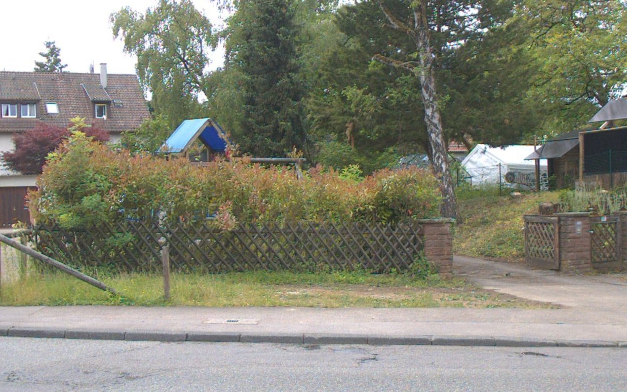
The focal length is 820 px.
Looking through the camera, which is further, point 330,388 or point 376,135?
point 376,135

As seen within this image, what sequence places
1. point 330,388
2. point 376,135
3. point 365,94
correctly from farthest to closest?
point 365,94 → point 376,135 → point 330,388

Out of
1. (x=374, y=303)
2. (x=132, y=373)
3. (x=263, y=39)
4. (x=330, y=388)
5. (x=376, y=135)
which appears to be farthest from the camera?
(x=263, y=39)

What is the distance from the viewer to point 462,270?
18.0 meters

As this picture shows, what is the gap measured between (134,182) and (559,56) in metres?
20.2

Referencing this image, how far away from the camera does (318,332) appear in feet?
33.6

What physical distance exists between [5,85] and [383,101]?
141 feet

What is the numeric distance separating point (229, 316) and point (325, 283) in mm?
3765

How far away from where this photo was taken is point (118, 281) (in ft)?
41.6

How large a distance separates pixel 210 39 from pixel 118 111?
23148mm

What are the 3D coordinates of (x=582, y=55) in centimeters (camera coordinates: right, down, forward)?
(992, -494, 3040)

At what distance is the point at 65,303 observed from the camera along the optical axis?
1236 cm

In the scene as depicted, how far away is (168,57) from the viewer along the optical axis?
135 feet

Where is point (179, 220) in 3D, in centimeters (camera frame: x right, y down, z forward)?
(-253, 44, 1539)

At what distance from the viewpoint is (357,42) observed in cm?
2602

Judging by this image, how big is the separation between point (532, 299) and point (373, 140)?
47.3 feet

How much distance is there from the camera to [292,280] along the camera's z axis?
15.0m

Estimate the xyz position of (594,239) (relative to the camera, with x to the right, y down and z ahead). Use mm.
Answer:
(6051, 900, 17629)

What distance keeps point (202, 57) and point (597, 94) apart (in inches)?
880

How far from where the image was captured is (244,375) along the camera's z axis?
8.01m

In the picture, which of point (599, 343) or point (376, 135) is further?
point (376, 135)

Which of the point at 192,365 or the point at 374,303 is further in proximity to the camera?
the point at 374,303

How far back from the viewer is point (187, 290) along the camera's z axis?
43.2 ft
